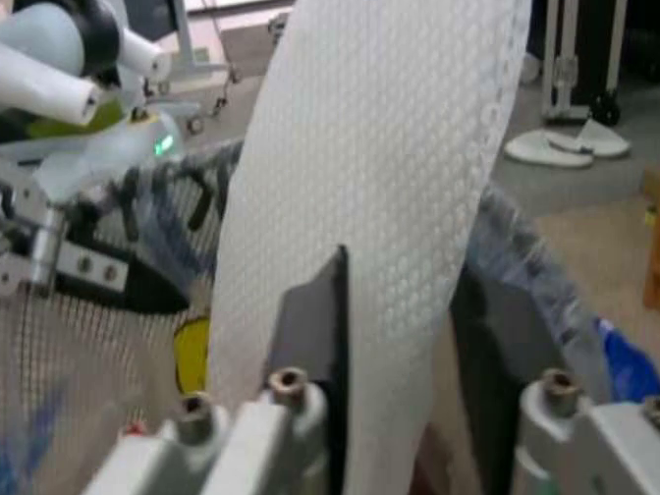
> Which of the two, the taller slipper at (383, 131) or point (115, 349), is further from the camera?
The farther one is point (115, 349).
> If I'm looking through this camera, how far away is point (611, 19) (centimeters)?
Close to 155 cm.
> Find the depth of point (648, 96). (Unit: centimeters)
Maybe 176 cm.
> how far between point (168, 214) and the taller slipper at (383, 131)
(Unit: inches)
Roughly 6 in.
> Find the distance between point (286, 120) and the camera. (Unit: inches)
The depth is 6 in.
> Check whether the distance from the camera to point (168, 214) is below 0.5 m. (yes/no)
yes
